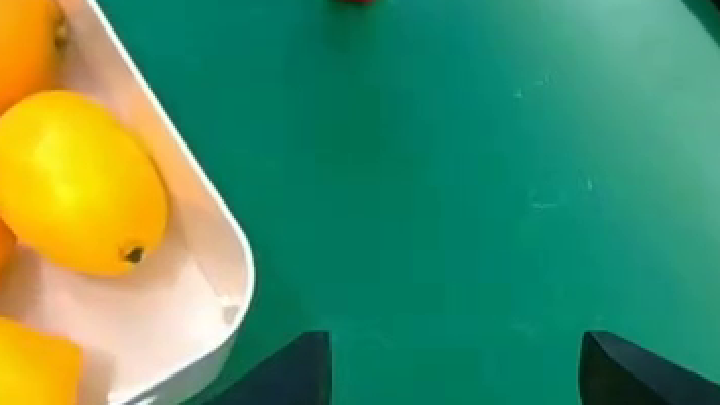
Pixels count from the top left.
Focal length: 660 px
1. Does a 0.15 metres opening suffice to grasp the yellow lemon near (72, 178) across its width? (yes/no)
yes
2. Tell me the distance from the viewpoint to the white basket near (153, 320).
24.0 centimetres, roughly.
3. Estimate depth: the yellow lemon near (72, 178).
About 20.0 centimetres.
